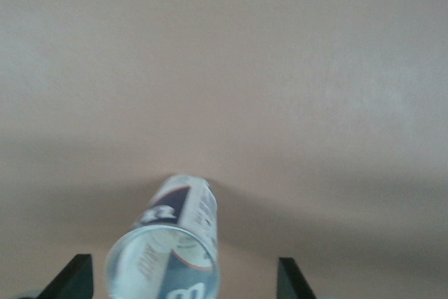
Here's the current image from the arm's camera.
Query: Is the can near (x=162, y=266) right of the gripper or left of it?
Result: left
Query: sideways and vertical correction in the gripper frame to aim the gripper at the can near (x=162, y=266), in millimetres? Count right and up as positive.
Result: [-24, -34]
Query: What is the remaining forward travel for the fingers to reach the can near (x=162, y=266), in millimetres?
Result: 87
